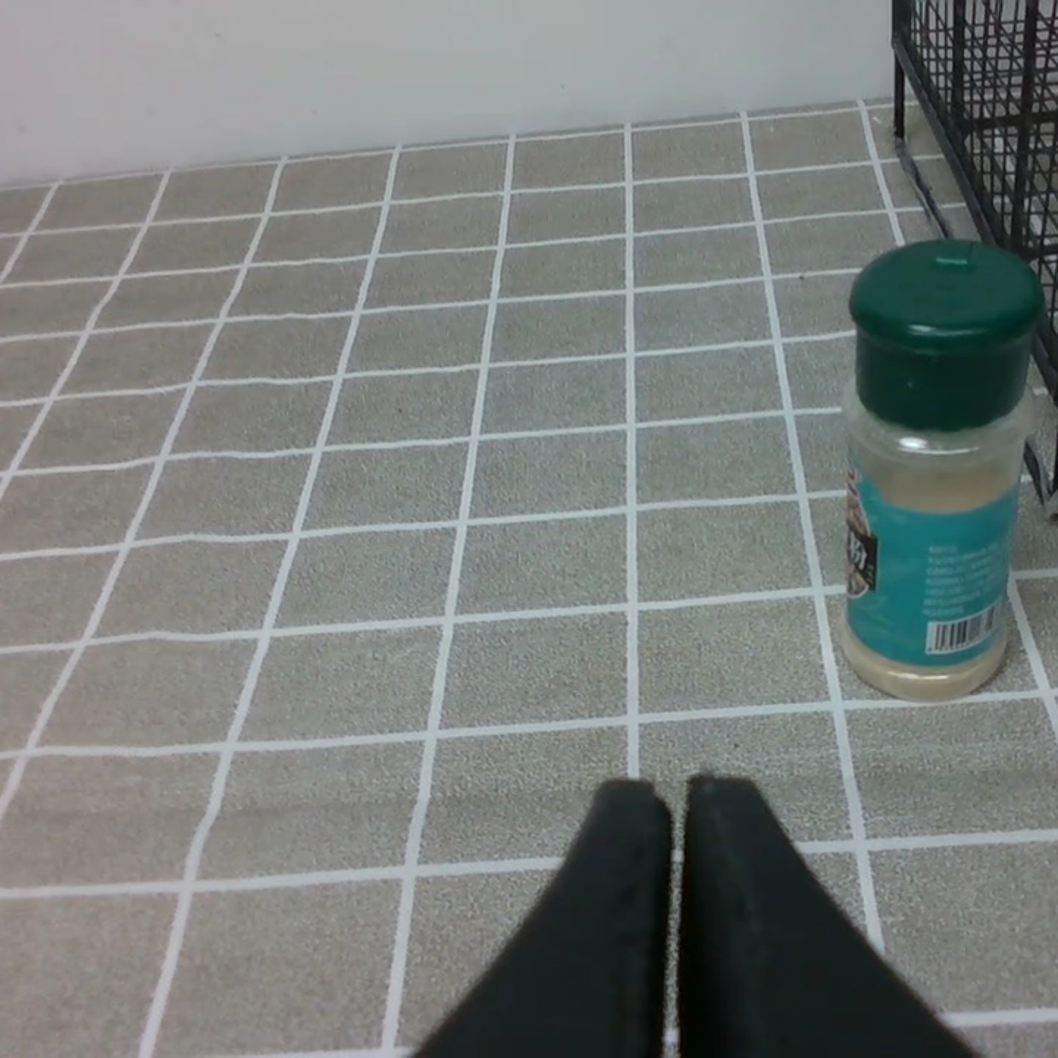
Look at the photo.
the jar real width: 35mm.
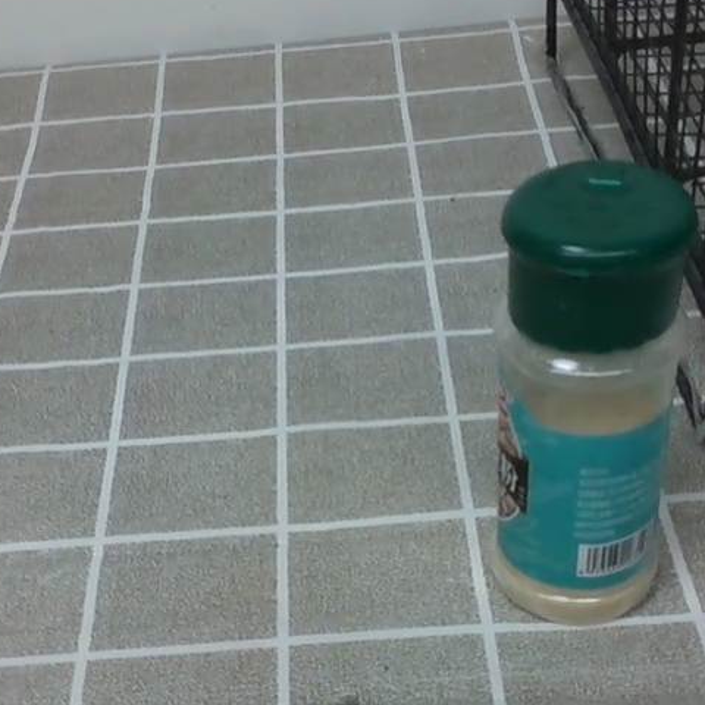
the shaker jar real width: 35mm.
